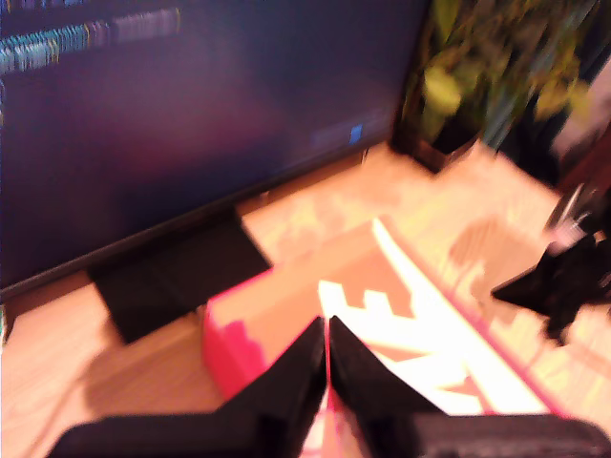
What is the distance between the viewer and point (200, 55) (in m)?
0.299

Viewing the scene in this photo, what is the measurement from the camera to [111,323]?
0.454m

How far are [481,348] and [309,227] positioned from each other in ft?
0.886

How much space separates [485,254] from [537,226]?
4.73 inches

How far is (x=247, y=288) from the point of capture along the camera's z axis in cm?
37.5

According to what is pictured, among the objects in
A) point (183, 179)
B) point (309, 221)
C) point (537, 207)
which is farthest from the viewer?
point (537, 207)

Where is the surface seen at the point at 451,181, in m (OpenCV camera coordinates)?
(0.213, -0.089, 0.686)

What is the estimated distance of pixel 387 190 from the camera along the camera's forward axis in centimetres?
64.7

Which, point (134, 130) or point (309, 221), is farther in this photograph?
point (309, 221)

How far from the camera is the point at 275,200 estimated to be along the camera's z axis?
0.595m

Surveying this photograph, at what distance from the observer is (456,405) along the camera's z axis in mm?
357

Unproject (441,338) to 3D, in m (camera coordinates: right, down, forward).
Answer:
(0.113, 0.091, 0.392)

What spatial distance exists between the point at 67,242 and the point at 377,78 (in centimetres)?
32.2

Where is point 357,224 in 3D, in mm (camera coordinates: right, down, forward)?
(57, -18, 597)

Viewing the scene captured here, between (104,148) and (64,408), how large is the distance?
0.257m

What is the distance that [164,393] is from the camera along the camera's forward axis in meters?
0.425

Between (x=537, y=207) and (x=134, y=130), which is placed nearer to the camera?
(x=134, y=130)

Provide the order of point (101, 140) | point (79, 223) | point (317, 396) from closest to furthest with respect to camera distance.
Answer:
point (317, 396) → point (101, 140) → point (79, 223)

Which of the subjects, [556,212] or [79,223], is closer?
[79,223]

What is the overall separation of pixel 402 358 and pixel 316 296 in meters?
0.092

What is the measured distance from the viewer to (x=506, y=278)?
0.592 meters

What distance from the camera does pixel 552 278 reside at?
442mm

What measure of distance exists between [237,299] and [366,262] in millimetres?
132
